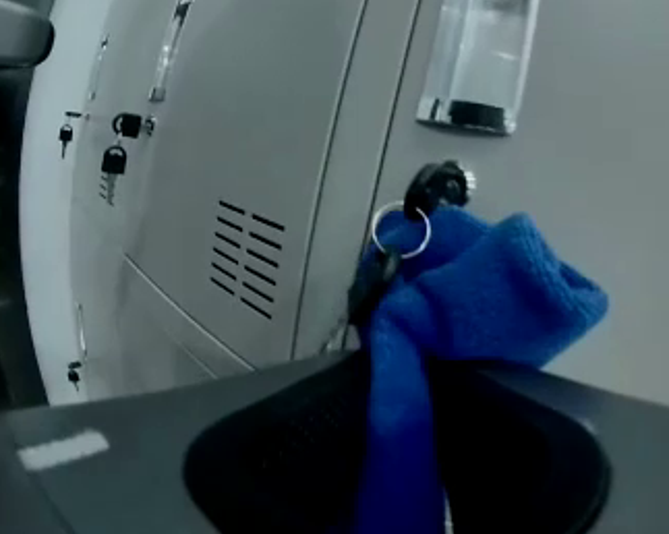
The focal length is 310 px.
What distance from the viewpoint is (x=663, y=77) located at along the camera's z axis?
0.059 metres

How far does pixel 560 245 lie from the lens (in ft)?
0.318

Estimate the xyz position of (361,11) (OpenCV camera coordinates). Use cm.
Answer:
(0.8, -13.0, 12.7)

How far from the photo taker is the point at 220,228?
216 mm

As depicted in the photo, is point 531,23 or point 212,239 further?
point 212,239

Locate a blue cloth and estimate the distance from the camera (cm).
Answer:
(456, 288), 8.7 cm

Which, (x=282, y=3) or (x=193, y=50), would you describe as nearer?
(x=282, y=3)

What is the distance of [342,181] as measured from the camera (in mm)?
150

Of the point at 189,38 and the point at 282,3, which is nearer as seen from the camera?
the point at 282,3

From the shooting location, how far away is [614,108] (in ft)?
0.242

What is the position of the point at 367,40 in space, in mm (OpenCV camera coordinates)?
(12, -111, 128)

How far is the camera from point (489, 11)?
0.091m

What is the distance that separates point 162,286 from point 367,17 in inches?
10.75

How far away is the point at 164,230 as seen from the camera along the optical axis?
270 mm

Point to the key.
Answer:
(400,230)

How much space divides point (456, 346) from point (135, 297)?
34.8 centimetres

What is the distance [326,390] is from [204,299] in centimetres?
18.0

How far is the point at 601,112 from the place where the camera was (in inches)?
3.03

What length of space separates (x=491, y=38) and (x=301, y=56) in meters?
0.107
